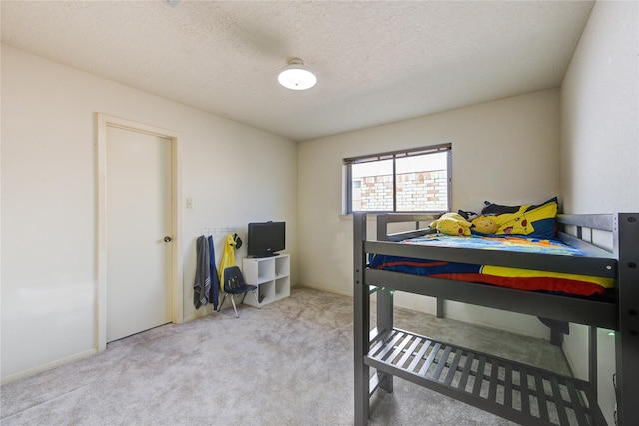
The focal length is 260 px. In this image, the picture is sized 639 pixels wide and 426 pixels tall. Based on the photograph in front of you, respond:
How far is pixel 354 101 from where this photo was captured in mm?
2680

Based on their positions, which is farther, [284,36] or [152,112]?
[152,112]

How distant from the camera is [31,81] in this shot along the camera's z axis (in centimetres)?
189

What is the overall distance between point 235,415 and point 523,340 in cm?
249

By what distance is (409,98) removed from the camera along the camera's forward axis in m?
2.60

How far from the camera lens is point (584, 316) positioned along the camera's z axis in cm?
82

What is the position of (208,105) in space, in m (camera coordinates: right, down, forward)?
(-1.21, -1.17, 2.81)

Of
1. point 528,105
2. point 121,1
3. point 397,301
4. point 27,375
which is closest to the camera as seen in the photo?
point 121,1

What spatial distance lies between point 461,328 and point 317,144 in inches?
119

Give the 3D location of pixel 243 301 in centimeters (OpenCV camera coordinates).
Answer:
(-100, 115, 336)

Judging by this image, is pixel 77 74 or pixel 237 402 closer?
pixel 237 402

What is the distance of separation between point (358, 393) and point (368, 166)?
2.82 meters

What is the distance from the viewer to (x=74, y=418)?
146cm

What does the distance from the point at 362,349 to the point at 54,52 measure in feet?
9.51

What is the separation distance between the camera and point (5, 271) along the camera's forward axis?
179cm

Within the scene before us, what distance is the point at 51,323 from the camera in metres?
1.97

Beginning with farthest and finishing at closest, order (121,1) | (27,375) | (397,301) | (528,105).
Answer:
(397,301) → (528,105) → (27,375) → (121,1)

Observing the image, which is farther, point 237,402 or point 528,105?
point 528,105

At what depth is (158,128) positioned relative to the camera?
2.60 meters

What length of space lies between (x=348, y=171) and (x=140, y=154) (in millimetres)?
2540

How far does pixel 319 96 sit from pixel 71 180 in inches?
88.4

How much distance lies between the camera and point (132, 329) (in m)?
2.49

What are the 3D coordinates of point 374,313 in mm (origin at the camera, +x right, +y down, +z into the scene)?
(635, 1150, 2957)
